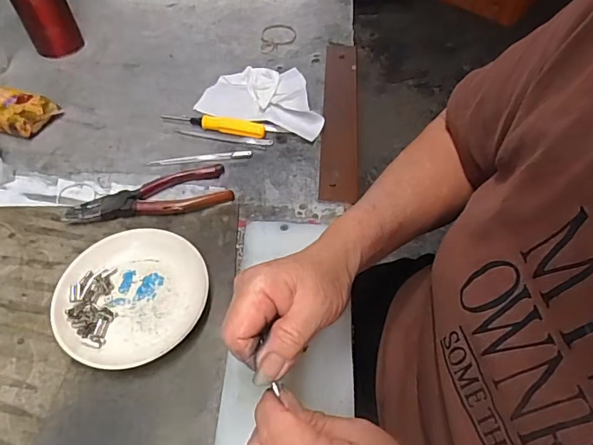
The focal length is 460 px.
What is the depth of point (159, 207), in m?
0.435
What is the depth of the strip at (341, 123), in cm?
52.4
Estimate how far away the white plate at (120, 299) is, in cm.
37.8
